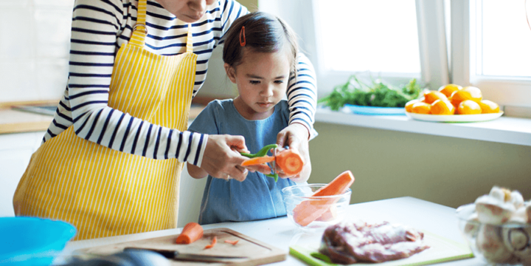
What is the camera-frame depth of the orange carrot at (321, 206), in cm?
103.6
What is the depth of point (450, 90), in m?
1.52
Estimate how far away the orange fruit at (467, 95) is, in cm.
145.2
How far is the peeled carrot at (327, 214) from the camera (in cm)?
105.9
